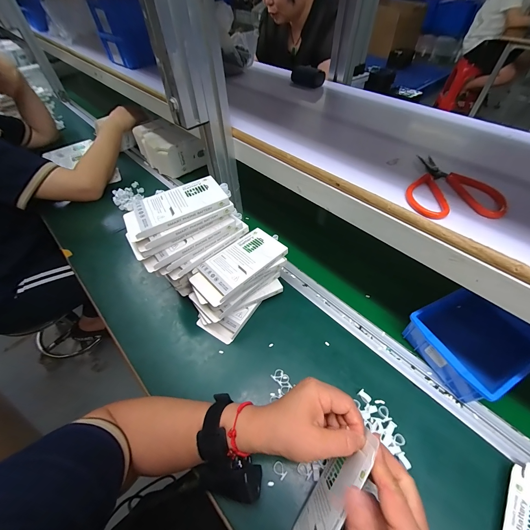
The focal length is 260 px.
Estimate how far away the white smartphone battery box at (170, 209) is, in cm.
39.3
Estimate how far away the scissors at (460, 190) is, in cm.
30.3
